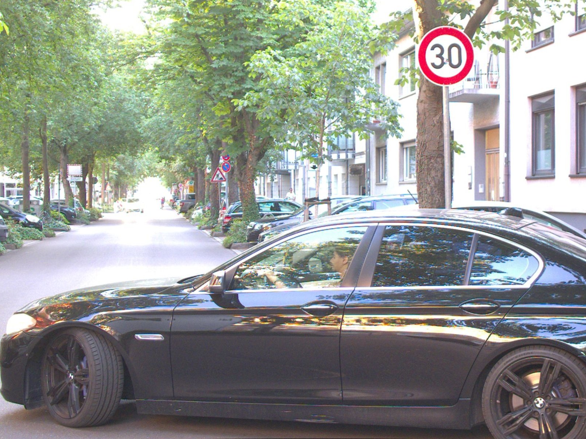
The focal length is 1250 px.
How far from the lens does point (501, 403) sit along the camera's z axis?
7.25 metres

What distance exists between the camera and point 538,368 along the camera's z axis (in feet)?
23.7

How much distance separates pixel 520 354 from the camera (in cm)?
721

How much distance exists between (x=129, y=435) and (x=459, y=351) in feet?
7.31

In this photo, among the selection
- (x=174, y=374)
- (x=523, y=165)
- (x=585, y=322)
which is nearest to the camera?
(x=585, y=322)

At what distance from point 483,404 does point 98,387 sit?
238cm

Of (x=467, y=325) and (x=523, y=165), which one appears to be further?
(x=523, y=165)

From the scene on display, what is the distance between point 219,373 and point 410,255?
55.7 inches

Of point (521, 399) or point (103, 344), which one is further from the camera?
point (103, 344)

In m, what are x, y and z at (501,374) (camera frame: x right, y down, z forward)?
(1.25, 0.92, 7.54)

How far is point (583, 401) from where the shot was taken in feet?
23.6

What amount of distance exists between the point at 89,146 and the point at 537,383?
7218cm

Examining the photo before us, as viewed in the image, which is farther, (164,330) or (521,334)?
(164,330)

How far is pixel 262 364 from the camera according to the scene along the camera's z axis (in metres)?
7.63

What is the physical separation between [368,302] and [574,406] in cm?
135

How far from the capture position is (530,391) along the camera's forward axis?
23.8 ft

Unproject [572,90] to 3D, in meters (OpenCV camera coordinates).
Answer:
(6.12, -2.80, 27.37)

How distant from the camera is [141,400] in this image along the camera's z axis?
27.5 feet

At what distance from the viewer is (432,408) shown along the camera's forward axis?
724 centimetres

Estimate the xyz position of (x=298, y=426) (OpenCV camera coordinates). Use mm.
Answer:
(34, 1256, 7685)

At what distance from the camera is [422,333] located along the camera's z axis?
7400mm

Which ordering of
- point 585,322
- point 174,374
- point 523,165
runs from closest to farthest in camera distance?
point 585,322 < point 174,374 < point 523,165

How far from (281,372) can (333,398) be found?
0.36 m
